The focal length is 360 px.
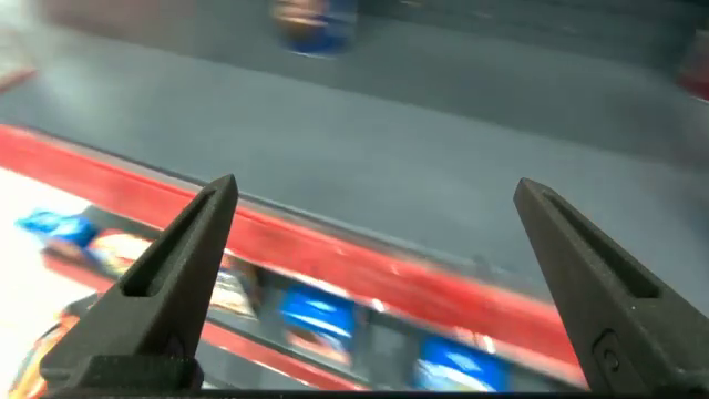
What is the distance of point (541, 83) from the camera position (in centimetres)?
38.6

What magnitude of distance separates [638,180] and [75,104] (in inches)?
20.85

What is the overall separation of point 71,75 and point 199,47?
0.447ft

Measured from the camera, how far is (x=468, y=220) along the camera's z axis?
0.279m

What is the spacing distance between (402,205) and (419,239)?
0.033 metres

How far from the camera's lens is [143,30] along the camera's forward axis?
1.463 feet

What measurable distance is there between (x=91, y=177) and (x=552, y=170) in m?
0.409

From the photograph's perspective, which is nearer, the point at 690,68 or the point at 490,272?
the point at 490,272

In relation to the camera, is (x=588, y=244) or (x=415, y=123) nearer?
(x=588, y=244)

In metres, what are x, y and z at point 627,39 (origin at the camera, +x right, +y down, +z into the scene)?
(0.318, -0.185, 0.406)

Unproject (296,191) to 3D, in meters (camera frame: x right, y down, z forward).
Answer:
(-0.044, -0.007, 0.288)

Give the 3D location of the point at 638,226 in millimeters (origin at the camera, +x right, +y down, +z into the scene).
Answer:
(225, 21, 277)

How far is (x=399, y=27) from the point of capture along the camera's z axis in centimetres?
44.6

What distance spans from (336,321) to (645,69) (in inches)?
18.66

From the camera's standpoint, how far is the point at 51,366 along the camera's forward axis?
61mm

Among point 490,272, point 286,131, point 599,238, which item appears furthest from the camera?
point 286,131

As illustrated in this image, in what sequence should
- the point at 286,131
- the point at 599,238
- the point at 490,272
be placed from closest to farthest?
1. the point at 599,238
2. the point at 490,272
3. the point at 286,131

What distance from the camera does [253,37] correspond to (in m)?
0.431

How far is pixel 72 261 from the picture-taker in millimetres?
669

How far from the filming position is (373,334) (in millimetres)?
591

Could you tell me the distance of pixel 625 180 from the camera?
1.015 ft

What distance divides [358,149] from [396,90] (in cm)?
9.4
